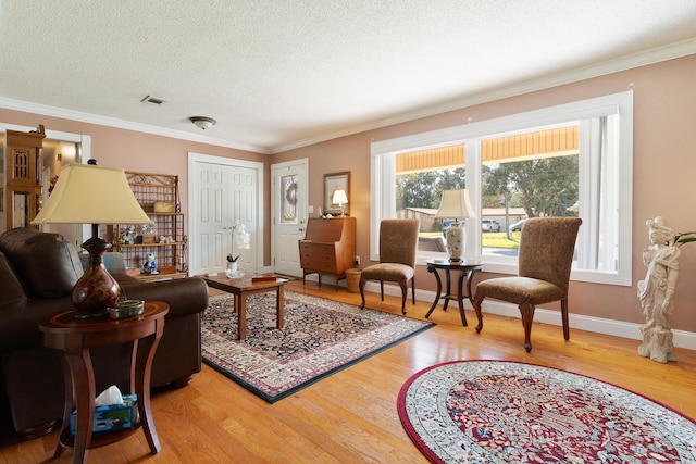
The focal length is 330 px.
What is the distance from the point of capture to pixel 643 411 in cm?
170

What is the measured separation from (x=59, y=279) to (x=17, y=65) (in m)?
2.75

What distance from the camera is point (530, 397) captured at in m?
1.85

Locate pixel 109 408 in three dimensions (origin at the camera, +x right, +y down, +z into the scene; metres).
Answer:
(-1.02, 0.75, 1.40)

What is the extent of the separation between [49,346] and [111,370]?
1.80 feet

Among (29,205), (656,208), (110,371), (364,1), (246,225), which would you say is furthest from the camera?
(246,225)

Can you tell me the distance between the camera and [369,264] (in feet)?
15.6

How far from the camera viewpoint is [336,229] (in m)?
4.79

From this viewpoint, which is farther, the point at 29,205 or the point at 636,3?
the point at 29,205

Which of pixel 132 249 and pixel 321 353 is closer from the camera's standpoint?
pixel 321 353

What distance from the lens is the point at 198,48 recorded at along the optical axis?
2660mm

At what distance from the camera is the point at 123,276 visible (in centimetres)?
293

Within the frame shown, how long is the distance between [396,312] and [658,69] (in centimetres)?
313

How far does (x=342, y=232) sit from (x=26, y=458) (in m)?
3.70

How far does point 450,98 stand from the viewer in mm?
3746

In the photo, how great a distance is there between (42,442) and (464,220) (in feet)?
12.5

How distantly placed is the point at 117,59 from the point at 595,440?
4163 millimetres

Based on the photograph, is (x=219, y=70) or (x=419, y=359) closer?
(x=419, y=359)

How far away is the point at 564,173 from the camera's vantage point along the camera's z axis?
3.27m

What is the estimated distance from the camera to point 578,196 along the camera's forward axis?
10.4 feet

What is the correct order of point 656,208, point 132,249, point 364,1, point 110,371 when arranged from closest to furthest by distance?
point 110,371 → point 364,1 → point 656,208 → point 132,249

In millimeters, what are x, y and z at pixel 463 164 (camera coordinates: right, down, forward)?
(1379, -803, 3908)

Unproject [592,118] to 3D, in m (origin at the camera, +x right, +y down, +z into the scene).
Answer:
(2.25, -1.04, 3.03)
